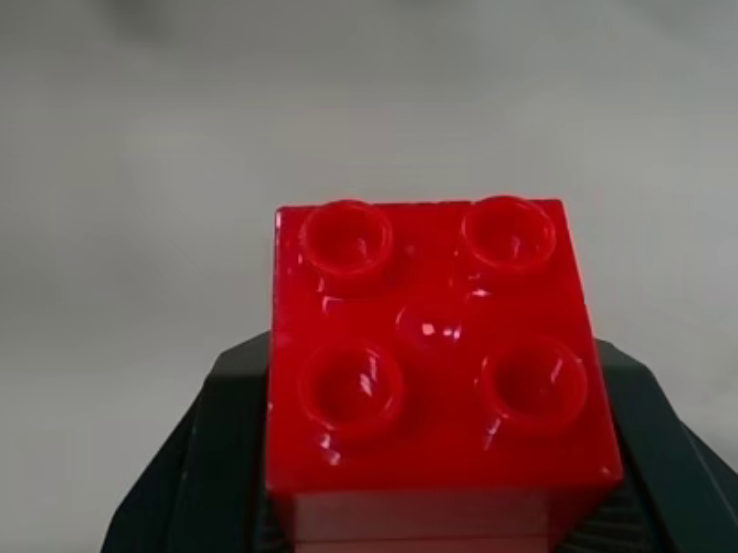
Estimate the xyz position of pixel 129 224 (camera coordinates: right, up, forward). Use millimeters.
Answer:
(-52, 11, 155)

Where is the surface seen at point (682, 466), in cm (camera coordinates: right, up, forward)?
(2.8, -1.7, 6.6)

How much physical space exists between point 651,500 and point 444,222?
3.2 centimetres

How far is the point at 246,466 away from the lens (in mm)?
66

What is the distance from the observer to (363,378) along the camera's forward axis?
0.066 metres

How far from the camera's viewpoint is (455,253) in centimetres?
7.3

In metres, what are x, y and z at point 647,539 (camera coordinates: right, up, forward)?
(0.023, -0.022, 0.061)

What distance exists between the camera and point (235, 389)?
0.075 meters

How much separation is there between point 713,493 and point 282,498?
38mm

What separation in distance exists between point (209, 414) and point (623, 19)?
0.184 meters

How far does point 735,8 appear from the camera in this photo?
215 mm

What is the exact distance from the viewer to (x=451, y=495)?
6.4 cm

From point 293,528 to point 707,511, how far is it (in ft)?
0.122

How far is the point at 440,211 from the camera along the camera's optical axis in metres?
0.076

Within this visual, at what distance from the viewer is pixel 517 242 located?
75 mm

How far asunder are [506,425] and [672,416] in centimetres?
2.0

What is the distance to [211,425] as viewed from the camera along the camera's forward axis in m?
0.070
